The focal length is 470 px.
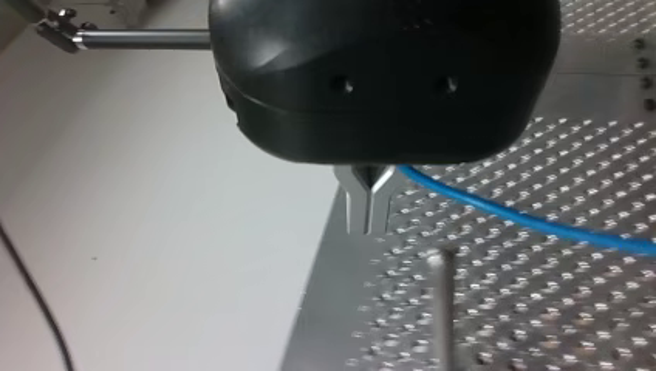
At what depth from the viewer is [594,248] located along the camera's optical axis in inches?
13.36

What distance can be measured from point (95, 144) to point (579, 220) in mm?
1681

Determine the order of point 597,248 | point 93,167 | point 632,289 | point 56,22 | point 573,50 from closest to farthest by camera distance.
point 632,289
point 597,248
point 573,50
point 56,22
point 93,167

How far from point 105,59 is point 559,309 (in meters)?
2.21

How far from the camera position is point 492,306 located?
32.8 centimetres

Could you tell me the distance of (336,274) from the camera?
365 millimetres

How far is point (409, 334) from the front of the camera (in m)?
0.33

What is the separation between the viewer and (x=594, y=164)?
0.39 m

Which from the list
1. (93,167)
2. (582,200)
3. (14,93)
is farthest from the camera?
(14,93)

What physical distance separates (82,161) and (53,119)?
0.39 m

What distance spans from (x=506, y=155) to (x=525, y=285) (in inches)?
4.94

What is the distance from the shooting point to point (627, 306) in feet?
1.02

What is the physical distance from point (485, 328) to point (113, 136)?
5.399 ft

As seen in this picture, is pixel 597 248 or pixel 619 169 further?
pixel 619 169

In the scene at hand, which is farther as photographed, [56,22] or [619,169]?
[56,22]

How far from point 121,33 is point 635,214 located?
71.0 cm

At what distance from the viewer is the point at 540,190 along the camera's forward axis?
37.8cm

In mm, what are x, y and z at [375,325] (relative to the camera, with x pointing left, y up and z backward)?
(-30, -89, -334)

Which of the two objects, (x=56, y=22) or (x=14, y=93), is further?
(x=14, y=93)

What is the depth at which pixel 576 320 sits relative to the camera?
1.017 feet

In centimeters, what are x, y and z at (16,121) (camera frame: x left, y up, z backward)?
(130.4, 32.4, -193.6)

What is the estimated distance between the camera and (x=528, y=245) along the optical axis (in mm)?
351

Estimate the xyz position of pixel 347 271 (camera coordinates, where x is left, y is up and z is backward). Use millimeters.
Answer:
(-11, -55, -365)
